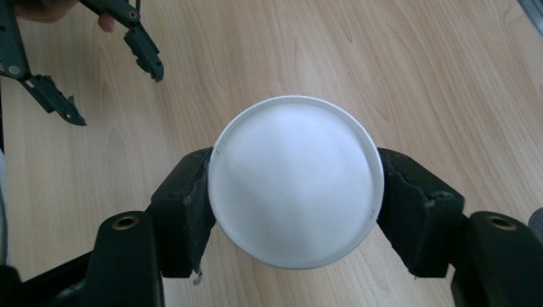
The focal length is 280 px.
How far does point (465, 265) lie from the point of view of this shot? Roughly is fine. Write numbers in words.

Six centimetres

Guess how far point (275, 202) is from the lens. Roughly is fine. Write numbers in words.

Eight centimetres

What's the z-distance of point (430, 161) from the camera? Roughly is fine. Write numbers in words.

Twenty-seven centimetres

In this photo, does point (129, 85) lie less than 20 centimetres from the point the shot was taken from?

No

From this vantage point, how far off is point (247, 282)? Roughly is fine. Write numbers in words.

Twenty-six centimetres

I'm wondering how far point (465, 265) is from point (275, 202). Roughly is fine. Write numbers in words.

Five centimetres

